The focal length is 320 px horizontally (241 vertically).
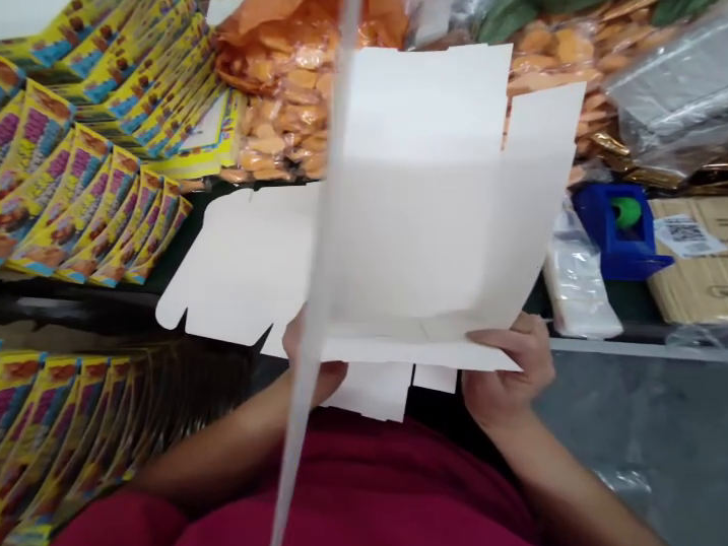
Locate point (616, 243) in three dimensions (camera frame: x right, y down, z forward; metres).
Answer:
(0.300, -0.051, 0.431)

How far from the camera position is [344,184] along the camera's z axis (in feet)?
0.98

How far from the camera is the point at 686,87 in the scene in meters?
0.40

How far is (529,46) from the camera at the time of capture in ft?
1.53

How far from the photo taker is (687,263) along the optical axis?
0.45 metres

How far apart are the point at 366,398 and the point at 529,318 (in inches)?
8.69

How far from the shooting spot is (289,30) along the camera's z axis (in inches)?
18.41

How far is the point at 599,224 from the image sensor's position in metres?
0.45

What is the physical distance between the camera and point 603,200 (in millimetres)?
452

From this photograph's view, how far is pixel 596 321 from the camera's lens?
1.377ft

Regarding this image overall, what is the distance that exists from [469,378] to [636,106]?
19.95 inches

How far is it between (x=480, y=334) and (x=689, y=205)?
0.45 meters

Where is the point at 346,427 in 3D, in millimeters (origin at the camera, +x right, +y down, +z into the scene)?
(-24, 227, 400)

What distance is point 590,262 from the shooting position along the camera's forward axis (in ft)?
1.43

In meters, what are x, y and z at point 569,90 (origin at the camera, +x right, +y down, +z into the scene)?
(0.135, -0.161, 0.214)
